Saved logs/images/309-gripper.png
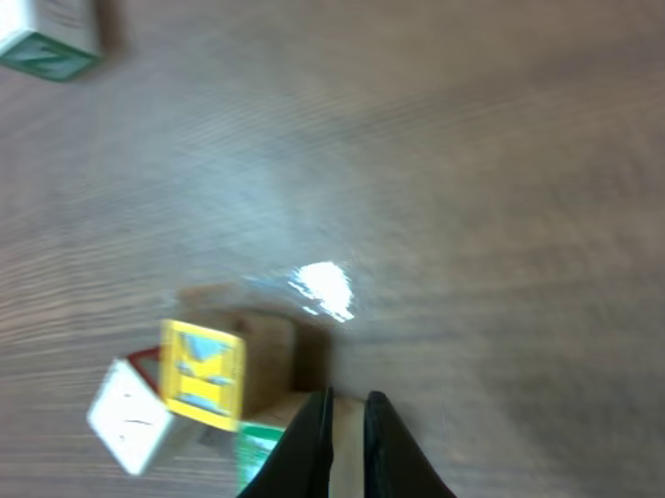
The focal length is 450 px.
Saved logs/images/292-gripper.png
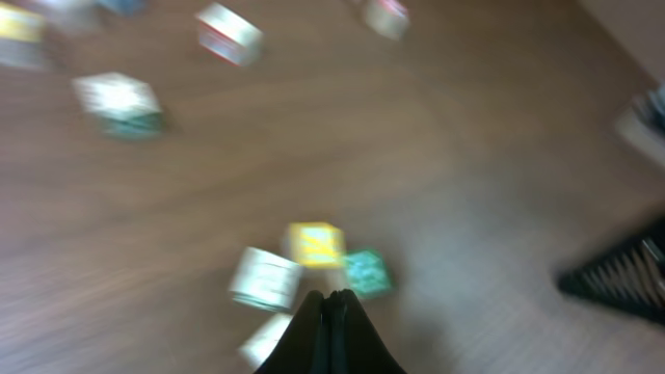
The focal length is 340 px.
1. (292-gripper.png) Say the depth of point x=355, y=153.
326 mm.
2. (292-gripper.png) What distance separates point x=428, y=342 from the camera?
264 mm.
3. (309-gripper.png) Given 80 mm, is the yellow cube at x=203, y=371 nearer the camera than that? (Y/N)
N.
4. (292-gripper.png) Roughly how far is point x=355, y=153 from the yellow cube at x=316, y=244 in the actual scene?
119 mm.
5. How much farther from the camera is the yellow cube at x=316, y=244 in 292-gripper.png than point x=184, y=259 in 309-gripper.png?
57 mm.
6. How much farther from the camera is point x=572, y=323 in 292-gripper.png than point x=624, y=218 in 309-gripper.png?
204 mm.
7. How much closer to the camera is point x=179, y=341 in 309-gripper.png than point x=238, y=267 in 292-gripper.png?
101 mm.
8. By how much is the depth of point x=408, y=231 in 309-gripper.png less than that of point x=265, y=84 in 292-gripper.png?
190 mm.
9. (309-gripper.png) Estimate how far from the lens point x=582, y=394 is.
118 mm.
